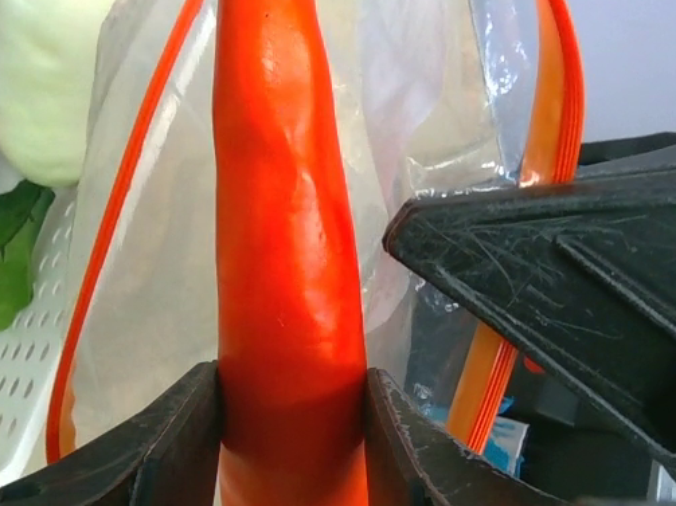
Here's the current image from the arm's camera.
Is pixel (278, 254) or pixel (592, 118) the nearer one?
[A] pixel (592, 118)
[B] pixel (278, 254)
[B] pixel (278, 254)
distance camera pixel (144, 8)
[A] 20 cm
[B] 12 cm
[A] 20 cm
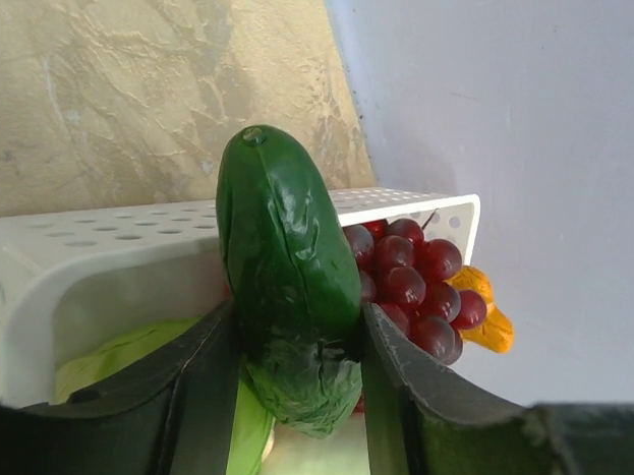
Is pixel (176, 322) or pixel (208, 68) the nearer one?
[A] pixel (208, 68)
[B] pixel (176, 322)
[B] pixel (176, 322)
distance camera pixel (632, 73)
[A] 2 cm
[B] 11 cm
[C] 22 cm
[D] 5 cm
[C] 22 cm
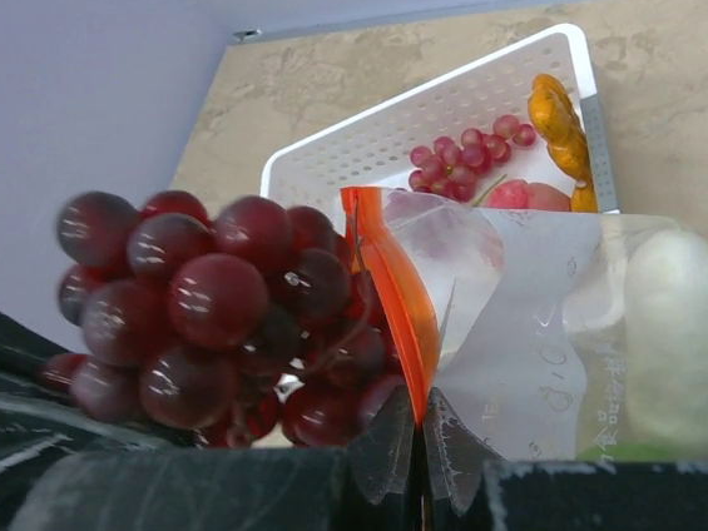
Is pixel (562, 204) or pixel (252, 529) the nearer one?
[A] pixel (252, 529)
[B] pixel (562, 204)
[A] pixel (252, 529)
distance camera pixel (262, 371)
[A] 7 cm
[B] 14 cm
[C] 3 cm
[B] 14 cm
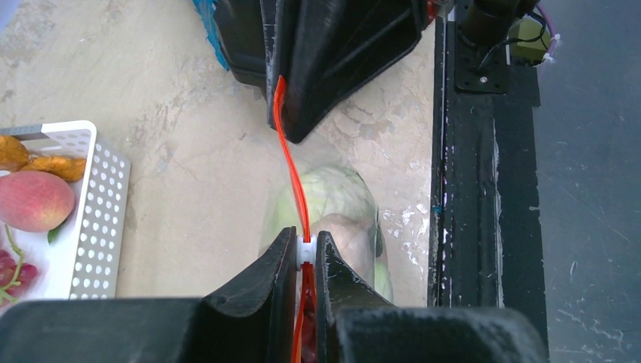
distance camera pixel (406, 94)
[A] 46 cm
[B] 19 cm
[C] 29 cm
[A] 46 cm
